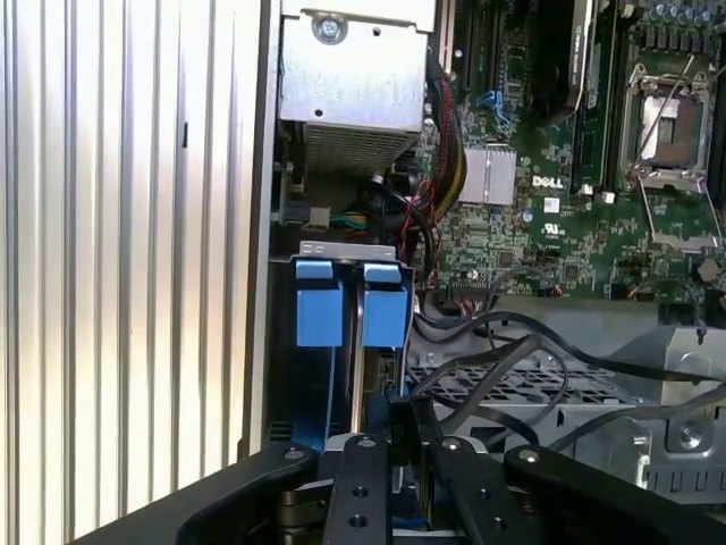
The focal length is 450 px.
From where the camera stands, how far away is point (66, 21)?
1.063 ft

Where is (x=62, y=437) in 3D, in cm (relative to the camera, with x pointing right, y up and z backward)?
(-22.9, -12.2, -34.0)

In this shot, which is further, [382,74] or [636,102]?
[636,102]

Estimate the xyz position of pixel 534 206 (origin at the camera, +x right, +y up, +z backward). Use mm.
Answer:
(137, 57, -355)

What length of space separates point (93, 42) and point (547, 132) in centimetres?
34.9

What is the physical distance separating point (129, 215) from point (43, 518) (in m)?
0.243

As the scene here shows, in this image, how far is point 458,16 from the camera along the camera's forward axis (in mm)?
333

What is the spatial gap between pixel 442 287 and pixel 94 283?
26.5 centimetres

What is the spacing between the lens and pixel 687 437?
11.69 inches

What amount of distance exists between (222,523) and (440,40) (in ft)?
1.098

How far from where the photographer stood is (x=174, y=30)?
336 millimetres

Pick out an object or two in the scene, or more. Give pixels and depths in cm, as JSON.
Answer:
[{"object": "disk", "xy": [385, 312], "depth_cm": 20.9}]

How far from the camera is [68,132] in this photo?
12.91 inches

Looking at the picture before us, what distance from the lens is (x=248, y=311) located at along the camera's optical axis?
0.625ft

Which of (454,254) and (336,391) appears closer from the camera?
(336,391)

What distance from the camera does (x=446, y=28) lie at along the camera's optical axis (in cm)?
32.5

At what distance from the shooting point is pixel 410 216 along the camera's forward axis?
0.933 feet

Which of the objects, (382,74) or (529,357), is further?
(529,357)
